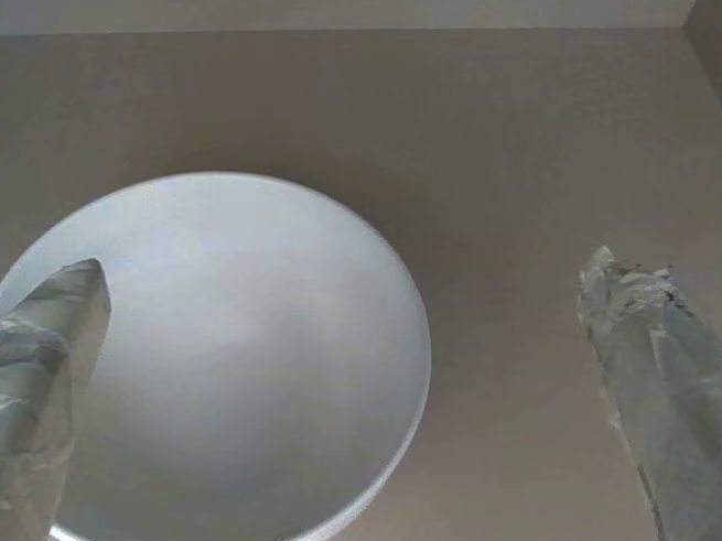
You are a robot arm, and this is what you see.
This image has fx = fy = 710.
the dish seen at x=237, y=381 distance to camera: 22.3 centimeters
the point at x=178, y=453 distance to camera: 20.5 centimeters
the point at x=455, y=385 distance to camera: 25.1 centimeters
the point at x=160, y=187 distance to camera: 21.7 centimeters
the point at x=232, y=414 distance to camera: 21.6 centimeters
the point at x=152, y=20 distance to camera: 35.3 centimeters
